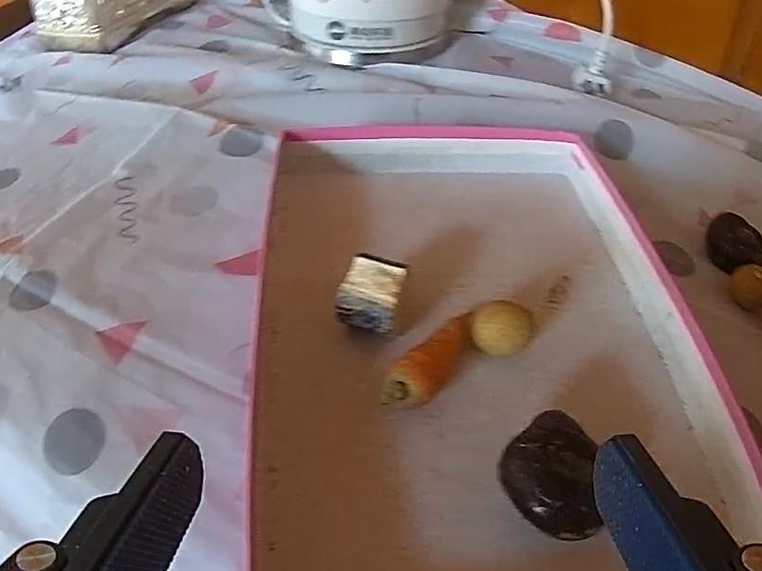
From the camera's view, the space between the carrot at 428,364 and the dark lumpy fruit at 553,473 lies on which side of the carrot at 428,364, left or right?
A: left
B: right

B

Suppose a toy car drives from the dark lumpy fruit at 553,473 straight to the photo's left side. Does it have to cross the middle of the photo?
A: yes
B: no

A

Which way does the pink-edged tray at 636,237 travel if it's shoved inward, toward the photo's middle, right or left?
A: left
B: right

A

